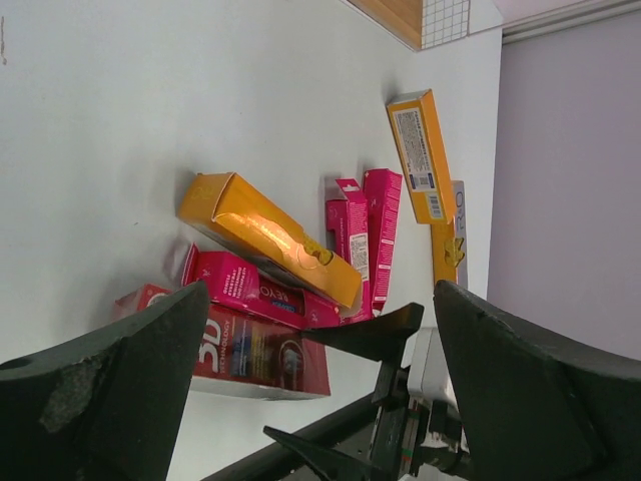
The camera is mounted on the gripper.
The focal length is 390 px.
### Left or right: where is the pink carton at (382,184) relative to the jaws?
right

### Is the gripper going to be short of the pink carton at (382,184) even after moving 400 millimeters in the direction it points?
no

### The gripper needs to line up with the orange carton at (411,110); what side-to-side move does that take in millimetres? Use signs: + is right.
113

